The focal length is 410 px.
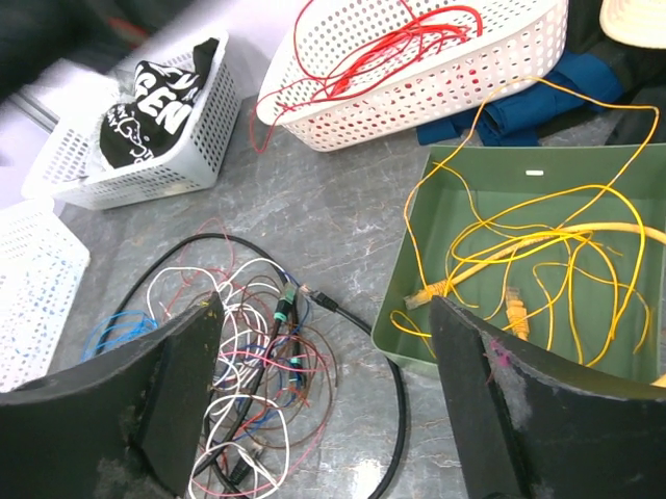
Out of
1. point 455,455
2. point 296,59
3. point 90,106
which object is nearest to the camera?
point 455,455

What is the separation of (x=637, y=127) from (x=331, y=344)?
0.330 metres

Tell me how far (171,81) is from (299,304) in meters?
0.365

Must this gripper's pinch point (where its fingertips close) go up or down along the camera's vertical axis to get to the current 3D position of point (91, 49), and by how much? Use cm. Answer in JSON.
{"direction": "up", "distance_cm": 15.5}

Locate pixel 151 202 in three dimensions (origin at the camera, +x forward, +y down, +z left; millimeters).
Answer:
(654, -78, 290)

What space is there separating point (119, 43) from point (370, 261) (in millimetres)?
284

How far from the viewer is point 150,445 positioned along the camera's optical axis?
61mm

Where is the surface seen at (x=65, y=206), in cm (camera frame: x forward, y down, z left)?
(77.6, -8.5, 51.3)

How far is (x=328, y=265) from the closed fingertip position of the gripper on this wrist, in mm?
297

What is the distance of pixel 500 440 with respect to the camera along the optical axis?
0.194 ft

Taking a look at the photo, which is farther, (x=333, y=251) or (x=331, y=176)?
(x=331, y=176)

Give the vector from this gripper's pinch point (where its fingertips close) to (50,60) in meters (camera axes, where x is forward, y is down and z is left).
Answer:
(0.103, -0.140, 0.174)

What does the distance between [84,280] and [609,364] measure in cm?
67.5

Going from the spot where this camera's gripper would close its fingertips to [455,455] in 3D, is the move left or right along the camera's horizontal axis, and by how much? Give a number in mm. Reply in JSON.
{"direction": "right", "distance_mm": 27}

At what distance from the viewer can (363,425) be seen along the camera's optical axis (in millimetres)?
348

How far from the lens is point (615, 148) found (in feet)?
0.988

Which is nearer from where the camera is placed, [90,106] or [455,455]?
[455,455]

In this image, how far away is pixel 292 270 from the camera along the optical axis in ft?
1.520

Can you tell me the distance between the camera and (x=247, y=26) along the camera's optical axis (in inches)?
24.03

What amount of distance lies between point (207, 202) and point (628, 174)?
497 millimetres

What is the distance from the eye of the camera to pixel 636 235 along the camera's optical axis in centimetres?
32.3

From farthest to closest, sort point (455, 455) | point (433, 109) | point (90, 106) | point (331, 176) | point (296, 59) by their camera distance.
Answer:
1. point (90, 106)
2. point (296, 59)
3. point (331, 176)
4. point (433, 109)
5. point (455, 455)

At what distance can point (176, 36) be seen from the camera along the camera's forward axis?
640 mm

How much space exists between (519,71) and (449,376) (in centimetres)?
36.5

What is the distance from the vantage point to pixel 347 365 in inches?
14.99

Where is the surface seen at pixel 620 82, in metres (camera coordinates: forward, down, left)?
(0.347, -0.145, -0.250)
